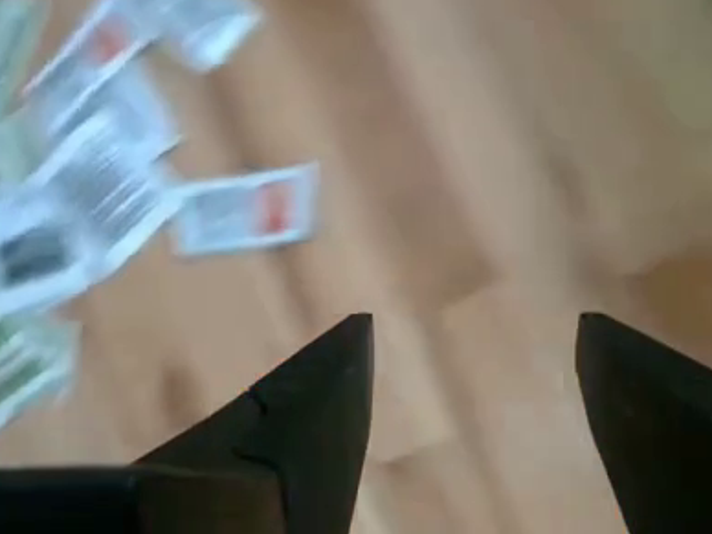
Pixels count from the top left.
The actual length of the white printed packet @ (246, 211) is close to 2.6 in.
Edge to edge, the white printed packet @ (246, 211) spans 1.3 in.
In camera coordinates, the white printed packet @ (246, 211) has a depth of 10.1 in.
